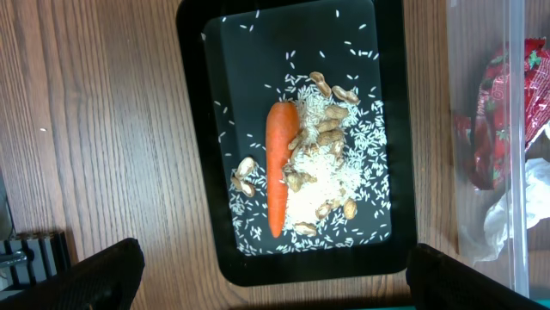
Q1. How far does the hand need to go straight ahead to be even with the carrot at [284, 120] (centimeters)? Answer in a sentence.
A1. The remaining forward travel before the fingers are even with the carrot at [284, 120] is 17.2 cm.

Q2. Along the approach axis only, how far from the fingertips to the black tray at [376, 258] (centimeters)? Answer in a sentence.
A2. The along-axis distance from the fingertips to the black tray at [376, 258] works out to 14.3 cm.

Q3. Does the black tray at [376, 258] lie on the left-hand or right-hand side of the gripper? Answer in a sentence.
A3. To line up with the black tray at [376, 258], the gripper must shift right.

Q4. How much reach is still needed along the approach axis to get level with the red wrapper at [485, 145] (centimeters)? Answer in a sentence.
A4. Only counting the approach direction, the red wrapper at [485, 145] is forward of the fingertip plane by 14.7 cm.

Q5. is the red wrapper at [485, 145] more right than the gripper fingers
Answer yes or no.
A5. Yes

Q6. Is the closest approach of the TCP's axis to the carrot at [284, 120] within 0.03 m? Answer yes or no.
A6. Yes

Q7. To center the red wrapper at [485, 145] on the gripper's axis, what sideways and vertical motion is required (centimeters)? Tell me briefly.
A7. Shift 18.1 cm to the right and 2.4 cm down.

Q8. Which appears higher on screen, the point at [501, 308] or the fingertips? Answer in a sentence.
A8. In the picture, the fingertips appear higher than the point at [501, 308].

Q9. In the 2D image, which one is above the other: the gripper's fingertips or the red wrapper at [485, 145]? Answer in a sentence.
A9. The red wrapper at [485, 145] appears above the gripper's fingertips in the 2D image.

